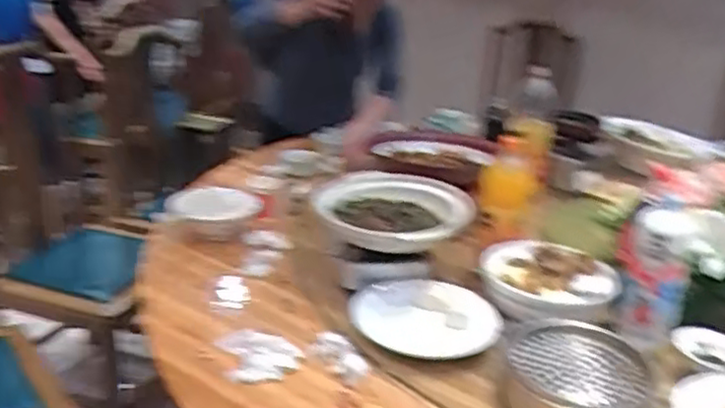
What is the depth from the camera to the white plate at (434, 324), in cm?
123.4
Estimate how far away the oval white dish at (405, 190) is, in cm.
139.6
